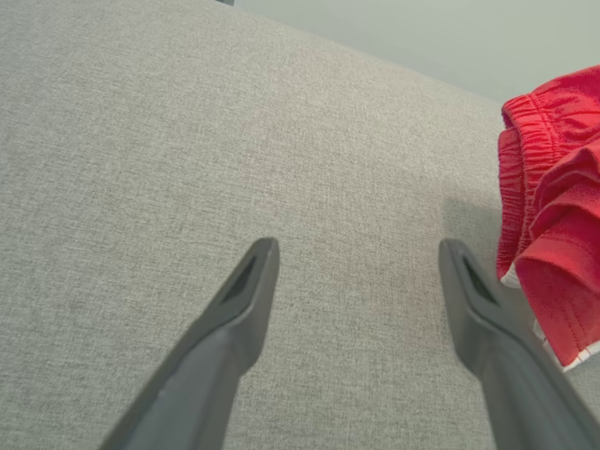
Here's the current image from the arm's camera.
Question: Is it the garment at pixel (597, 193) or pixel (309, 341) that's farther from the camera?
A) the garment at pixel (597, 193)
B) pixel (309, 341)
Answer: B

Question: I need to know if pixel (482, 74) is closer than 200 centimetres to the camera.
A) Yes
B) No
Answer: A

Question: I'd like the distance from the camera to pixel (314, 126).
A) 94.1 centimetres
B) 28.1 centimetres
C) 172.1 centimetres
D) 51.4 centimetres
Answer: B

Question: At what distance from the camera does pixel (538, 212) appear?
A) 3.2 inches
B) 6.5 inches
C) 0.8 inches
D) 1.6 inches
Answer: B

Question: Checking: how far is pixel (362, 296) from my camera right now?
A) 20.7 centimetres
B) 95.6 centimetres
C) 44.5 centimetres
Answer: A

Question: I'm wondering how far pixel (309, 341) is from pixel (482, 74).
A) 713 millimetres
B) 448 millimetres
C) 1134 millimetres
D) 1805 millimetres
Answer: A

